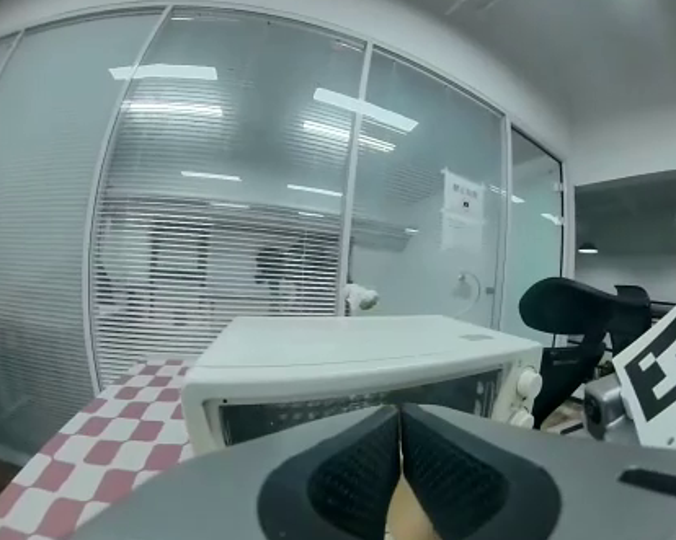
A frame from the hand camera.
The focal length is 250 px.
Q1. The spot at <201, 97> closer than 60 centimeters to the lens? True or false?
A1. False.

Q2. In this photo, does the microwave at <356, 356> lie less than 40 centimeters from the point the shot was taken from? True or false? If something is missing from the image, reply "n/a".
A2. True.

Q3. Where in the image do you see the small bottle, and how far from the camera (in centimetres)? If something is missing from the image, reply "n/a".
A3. n/a

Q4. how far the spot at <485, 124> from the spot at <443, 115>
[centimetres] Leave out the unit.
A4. 36.3

